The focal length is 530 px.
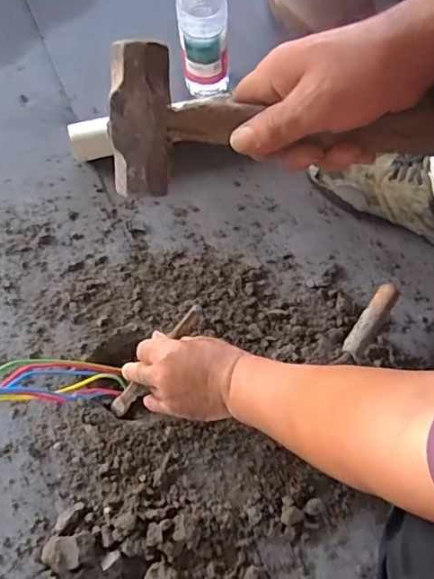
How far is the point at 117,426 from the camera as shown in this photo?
25.53 inches

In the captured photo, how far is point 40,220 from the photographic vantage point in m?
0.74

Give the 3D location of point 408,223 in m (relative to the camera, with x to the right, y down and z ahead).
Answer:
(0.249, -0.086, 0.689)

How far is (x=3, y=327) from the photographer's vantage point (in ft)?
2.27

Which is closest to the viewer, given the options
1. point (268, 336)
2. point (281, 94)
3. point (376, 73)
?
point (376, 73)

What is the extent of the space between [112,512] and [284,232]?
1.352 ft

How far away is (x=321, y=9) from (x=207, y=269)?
40.8 cm

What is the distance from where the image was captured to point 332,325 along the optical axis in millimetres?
677

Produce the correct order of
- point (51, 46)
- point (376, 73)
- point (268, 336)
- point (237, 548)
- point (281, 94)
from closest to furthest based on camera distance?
point (376, 73) → point (281, 94) → point (237, 548) → point (268, 336) → point (51, 46)

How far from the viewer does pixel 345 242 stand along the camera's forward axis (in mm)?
718

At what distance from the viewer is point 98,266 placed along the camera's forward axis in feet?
2.35

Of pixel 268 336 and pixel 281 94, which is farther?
pixel 268 336

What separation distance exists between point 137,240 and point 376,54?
0.46 meters

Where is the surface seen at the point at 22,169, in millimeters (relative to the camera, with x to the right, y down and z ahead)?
(-276, -171, 760)

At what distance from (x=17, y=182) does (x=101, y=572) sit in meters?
0.52

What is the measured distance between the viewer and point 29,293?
2.306 feet

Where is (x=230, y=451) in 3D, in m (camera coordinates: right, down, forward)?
(0.017, 0.195, 0.638)

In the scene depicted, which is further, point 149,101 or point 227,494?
point 227,494

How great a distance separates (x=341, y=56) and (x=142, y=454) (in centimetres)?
49.4

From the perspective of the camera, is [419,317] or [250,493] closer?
[250,493]

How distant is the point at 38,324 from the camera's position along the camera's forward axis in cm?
69.0

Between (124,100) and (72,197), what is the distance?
0.42 m

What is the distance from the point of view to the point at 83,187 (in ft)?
2.47
